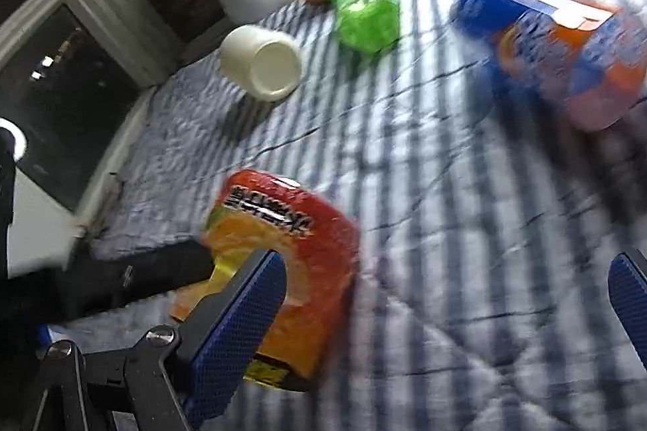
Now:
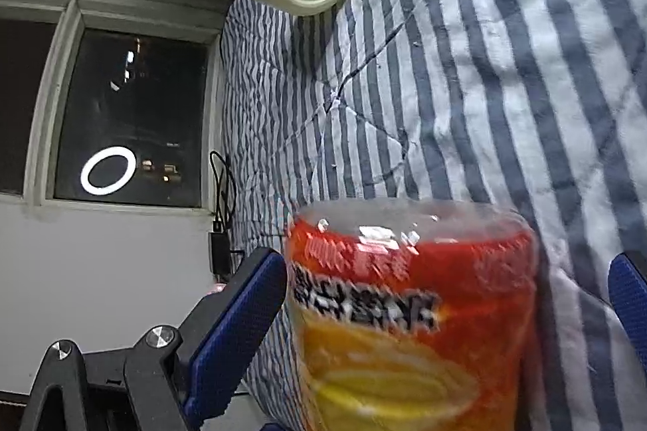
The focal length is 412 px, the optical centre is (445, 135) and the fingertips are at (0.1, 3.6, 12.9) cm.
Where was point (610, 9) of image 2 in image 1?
[441, 142]
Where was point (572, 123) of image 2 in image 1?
[400, 195]
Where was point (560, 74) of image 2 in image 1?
[402, 169]
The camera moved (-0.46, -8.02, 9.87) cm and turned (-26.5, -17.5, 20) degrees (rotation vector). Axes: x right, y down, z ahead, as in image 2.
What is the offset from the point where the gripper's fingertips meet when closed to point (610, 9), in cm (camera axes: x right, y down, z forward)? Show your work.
Match in image 1: (441, 142)
Lens distortion: too large to triangulate
Estimated depth ≈ 13.5 cm
Right of the camera ≈ 6.0 cm
Down from the camera ≈ -4.5 cm
Offset = (right, down, depth) − fingertips = (6.0, -4.5, 13.5) − (0.1, 3.6, 12.9) = (5.9, -8.1, 0.6) cm
Would closing now pinch that exact spot? no
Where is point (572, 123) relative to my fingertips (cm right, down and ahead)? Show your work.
Match in image 1: (400, 195)
Lens distortion: small
Without the rotation = (400, 195) rotated by (26.5, 17.5, -20) degrees = (517, -9)
Parallax in y = -9 − 123 = -132 px
Pixels from centre = -9 − 135 = -144 px
Depth = (focal length × move down − pixels from centre × move ahead) ÷ parallax = (412 × (-8.02) − (-144) × 9.87) ÷ (-132) = (-3304.24 − (-1421.28)) ÷ (-132) = -1882.96 ÷ (-132) = 14.3 cm
Right of the camera = (x − centre x) × depth ÷ focal length = (572 − 445) × 14.3 ÷ 412 = 4.4 cm
Down from the camera = (y − centre y) × depth ÷ focal length = (123 − 135) × 14.3 ÷ 412 = -0.4 cm
Offset = (right, down, depth) − fingertips = (4.4, -0.4, 14.3) − (0.1, 3.6, 12.9) = (4.3, -4.0, 1.4) cm
Would closing now pinch that exact spot? no
